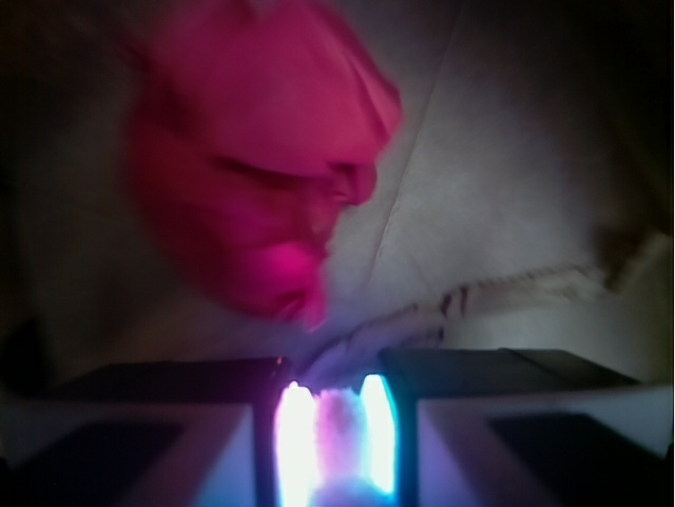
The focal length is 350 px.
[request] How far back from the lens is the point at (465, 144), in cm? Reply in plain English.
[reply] The z-distance from the camera to the point at (465, 144) is 9.0 centimeters.
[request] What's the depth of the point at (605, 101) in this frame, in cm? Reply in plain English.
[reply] The point at (605, 101) lies at roughly 9.1 centimeters from the camera.
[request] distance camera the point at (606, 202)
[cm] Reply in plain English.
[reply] The distance between the lens and the point at (606, 202) is 9.0 centimeters.
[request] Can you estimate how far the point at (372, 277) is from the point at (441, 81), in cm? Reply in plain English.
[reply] Measured point to point, the point at (441, 81) and the point at (372, 277) are 5.5 centimeters apart.
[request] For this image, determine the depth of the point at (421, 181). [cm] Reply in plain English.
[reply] Along the camera's viewing axis, the point at (421, 181) is 8.9 centimeters out.
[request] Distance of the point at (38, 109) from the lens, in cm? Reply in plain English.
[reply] The distance between the lens and the point at (38, 109) is 8.7 centimeters.
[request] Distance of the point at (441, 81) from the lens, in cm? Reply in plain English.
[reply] The z-distance from the camera to the point at (441, 81) is 9.0 centimeters.
